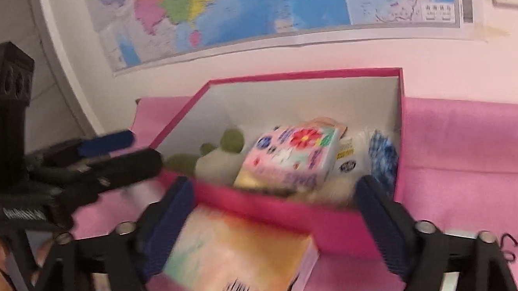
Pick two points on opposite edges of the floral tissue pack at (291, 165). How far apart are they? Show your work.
Real span ≈ 5.6 cm
Opposite edges: (290, 189), (294, 126)
Span in the image = √((294 - 290)² + (189 - 126)²) = 63 px
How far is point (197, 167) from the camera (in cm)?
26.2
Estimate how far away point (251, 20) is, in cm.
32.9
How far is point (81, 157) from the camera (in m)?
0.16
